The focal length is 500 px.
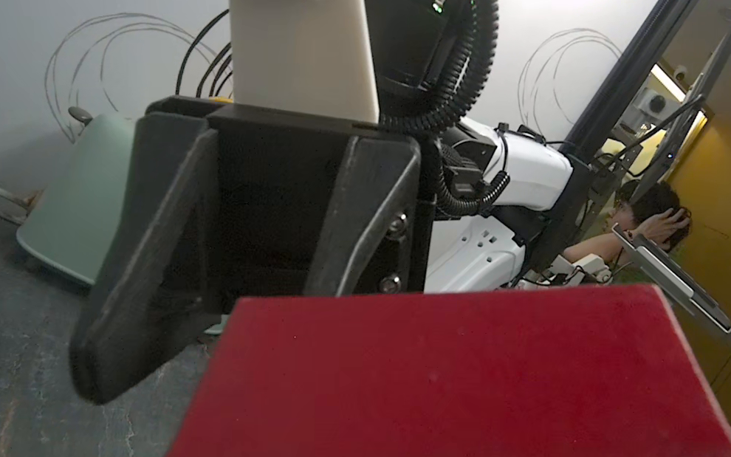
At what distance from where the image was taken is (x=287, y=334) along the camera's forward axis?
0.09 meters

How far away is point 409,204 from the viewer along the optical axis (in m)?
0.17

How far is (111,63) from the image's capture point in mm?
643

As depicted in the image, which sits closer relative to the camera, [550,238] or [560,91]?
[550,238]

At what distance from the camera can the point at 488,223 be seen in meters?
0.51

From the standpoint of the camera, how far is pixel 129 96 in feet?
2.16

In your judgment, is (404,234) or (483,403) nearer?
(483,403)

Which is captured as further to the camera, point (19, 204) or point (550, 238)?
point (19, 204)

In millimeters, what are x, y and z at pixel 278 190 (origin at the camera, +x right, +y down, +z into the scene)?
(-27, -12, 174)

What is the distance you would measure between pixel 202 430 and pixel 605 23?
79.1 centimetres

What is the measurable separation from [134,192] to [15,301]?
0.47m

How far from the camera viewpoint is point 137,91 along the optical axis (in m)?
0.66

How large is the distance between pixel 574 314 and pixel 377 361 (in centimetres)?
3.5

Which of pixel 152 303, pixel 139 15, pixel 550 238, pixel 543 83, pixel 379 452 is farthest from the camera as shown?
pixel 543 83

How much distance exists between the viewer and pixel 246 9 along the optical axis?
0.15 metres

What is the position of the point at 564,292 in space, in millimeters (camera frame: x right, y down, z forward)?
(37, 11, 87)

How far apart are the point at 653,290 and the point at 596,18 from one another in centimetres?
74.3

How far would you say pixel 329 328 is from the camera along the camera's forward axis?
91mm

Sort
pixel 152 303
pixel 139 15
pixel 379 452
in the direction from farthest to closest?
pixel 139 15 → pixel 152 303 → pixel 379 452

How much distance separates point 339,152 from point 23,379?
0.42 meters

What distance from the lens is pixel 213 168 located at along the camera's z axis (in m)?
0.17

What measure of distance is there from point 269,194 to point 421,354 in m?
0.10

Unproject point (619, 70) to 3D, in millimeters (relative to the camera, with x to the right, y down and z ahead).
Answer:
(397, -231, 706)
